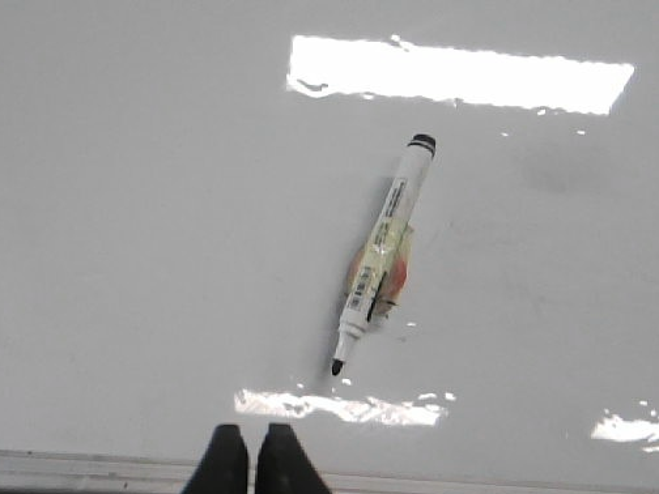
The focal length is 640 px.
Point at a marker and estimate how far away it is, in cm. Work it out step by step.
Location: (378, 268)
Endpoints: (361, 250), (407, 261)
Apparent size = sqrt((407 - 361)**2 + (261 - 250)**2) = 47 px
True size ~ 2.4 cm
Depth = focal length * true size / apparent size = 640 * 2.4 / 47 = 32.7 cm
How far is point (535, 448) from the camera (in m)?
0.337
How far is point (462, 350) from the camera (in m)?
0.345
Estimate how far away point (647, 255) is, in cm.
37.0
